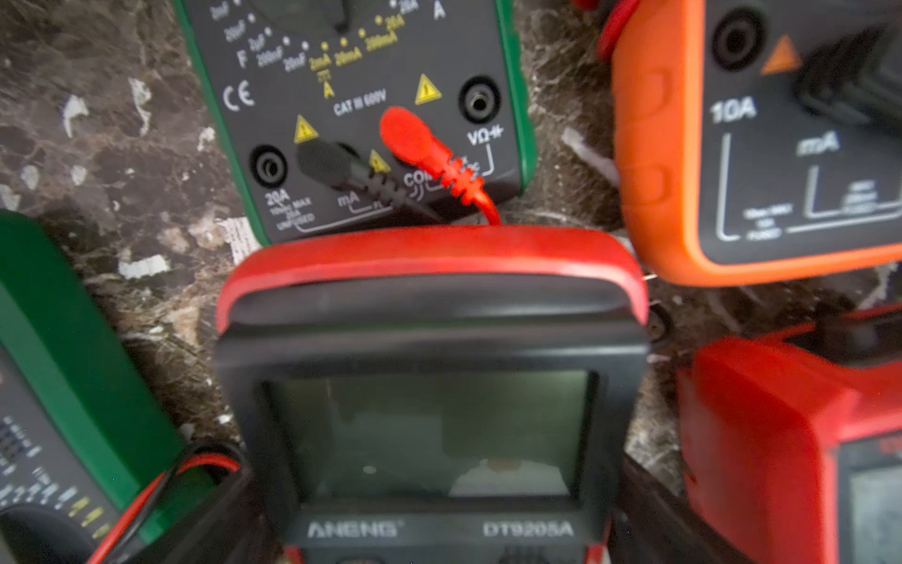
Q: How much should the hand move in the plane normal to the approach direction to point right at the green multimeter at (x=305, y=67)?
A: left 1.3in, then up 3.8in
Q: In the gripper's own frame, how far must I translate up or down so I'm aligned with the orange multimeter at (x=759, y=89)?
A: up 3.6in
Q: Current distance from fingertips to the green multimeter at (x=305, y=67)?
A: 4.1in
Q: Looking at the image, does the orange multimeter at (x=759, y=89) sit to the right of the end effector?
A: yep
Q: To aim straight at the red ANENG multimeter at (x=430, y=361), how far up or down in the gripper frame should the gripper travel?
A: up 2.0in
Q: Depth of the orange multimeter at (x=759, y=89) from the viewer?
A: 2.3in
